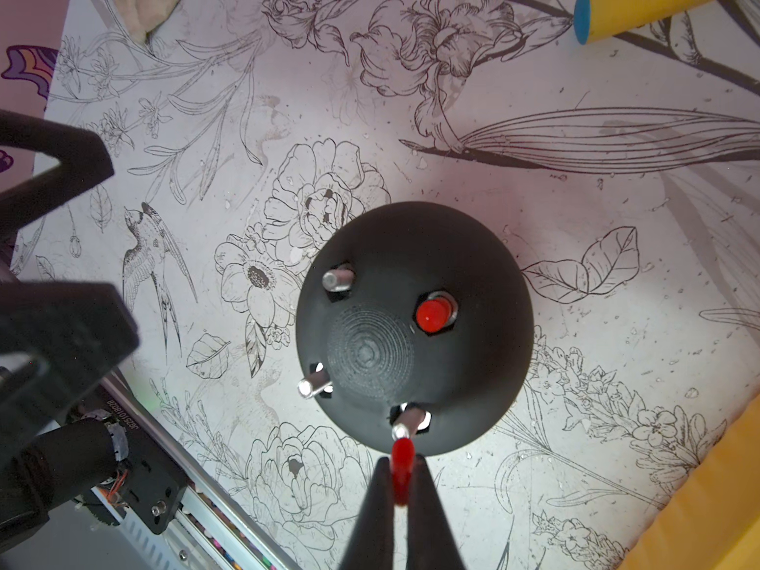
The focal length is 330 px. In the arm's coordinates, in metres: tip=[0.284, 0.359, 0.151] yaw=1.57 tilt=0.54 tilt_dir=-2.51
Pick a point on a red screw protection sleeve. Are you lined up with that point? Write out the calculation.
Red screw protection sleeve: at (401, 472)
Spot straight below the gripper: (427, 431)
Error right in the picture ≈ 0.002 m
Error up in the picture ≈ 0.006 m, ignoring height (the point only appears below the landing spot because of the viewpoint)
Picture right, in the arm's axes = (cos(yaw), sin(yaw)) = (cos(1.57), sin(1.57)) = (0.001, 1.000)
Picture up, in the arm's axes = (-sin(yaw), cos(yaw)) = (-1.000, 0.001)
Move = error right × picture right + error up × picture up = 0.002 × (0.001, 1.000) + 0.006 × (-1.000, 0.001) = (-0.006, 0.002) m
Target = tip + move = (0.284, 0.359) + (-0.006, 0.002) = (0.278, 0.361) m
Length of the move = √((-0.006)² + 0.002²) = 0.006 m
Lined up (within 0.02 m)? 0.006 < 0.02, so yes
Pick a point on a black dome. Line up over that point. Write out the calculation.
Black dome: at (413, 327)
Spot straight below the gripper: (427, 431)
Error right in the picture ≈ -0.004 m
Error up in the picture ≈ 0.037 m
Picture right, in the arm's axes = (cos(yaw), sin(yaw)) = (cos(1.57), sin(1.57)) = (0.001, 1.000)
Picture up, in the arm's axes = (-sin(yaw), cos(yaw)) = (-1.000, 0.001)
Move = error right × picture right + error up × picture up = -0.004 × (0.001, 1.000) + 0.037 × (-1.000, 0.001) = (-0.037, -0.004) m
Target = tip + move = (0.284, 0.359) + (-0.037, -0.004) = (0.247, 0.355) m
Length of the move = √((-0.037)² + (-0.004)²) = 0.037 m
Lined up to begin with (within 0.02 m)? 0.037 ≥ 0.02, so no
